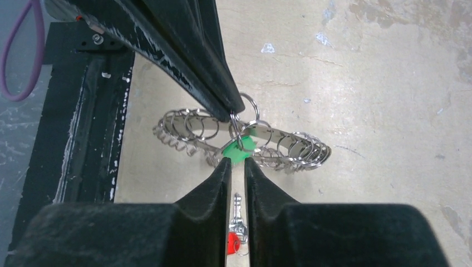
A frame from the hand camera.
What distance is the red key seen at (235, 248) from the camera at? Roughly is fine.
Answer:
Approximately 0.25 meters.
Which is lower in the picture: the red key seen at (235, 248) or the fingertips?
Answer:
The red key seen at (235, 248).
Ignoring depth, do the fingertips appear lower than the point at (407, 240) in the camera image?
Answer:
No.
